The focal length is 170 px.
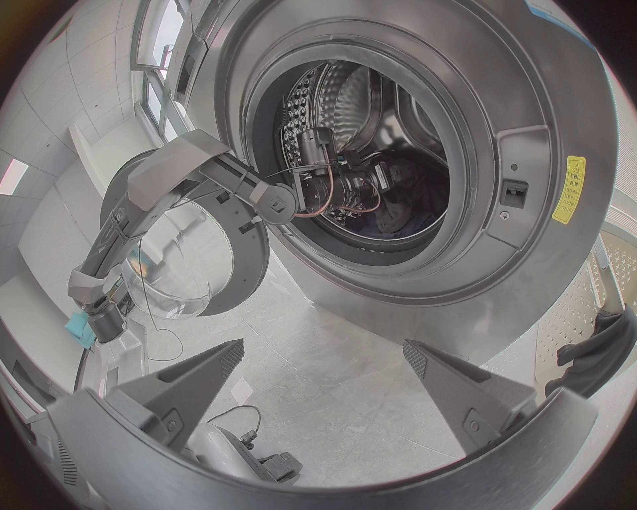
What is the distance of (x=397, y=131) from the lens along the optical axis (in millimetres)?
317

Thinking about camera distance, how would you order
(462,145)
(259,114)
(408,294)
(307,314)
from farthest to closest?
(307,314) → (408,294) → (259,114) → (462,145)

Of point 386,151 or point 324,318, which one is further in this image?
point 324,318

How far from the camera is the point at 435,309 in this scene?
23.3cm

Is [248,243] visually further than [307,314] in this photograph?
No

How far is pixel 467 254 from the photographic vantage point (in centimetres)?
14.9

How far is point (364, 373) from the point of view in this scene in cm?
42.2

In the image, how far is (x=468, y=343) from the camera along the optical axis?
23.3 cm

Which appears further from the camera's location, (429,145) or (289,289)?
(289,289)

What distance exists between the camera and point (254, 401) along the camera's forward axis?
0.45 m

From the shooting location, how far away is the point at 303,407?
0.40 metres

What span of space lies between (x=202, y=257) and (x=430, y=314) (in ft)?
1.44

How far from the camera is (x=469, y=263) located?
5.99 inches

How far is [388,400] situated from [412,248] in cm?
40.2

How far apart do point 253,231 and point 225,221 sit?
0.06 m

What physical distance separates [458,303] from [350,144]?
455mm

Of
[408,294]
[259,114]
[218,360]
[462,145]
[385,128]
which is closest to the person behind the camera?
[218,360]

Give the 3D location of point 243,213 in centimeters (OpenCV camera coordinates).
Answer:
(-15.2, -8.1, 32.6)

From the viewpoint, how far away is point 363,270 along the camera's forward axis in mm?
294

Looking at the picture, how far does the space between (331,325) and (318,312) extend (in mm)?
76

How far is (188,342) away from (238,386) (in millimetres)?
502

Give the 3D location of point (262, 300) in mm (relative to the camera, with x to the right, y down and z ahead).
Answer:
(-274, 222, 798)

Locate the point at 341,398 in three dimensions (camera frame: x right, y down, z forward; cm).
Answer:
(6.2, 40.1, 38.9)
